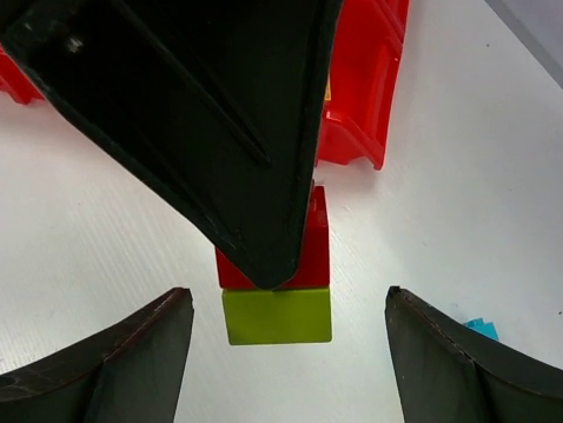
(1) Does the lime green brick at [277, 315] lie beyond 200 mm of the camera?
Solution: Nope.
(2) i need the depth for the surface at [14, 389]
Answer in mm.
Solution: 69 mm.
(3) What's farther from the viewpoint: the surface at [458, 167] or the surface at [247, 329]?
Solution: The surface at [458, 167].
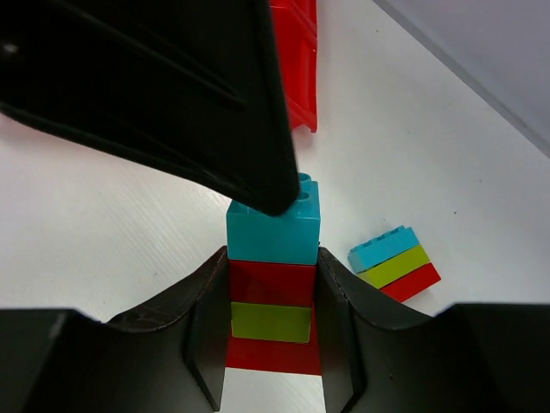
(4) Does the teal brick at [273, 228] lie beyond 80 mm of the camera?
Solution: Yep.
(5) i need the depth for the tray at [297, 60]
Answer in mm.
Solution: 376 mm.
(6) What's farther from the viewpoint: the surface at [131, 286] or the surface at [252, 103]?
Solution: The surface at [131, 286].
